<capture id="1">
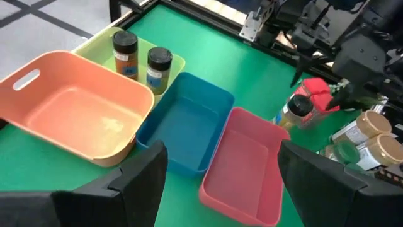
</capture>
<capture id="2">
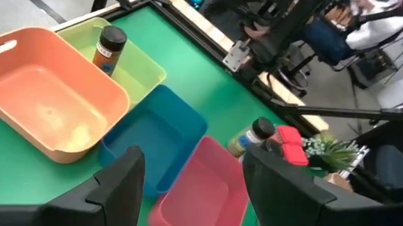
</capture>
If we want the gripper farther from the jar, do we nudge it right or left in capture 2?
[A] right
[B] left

A

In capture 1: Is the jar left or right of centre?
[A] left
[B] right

A

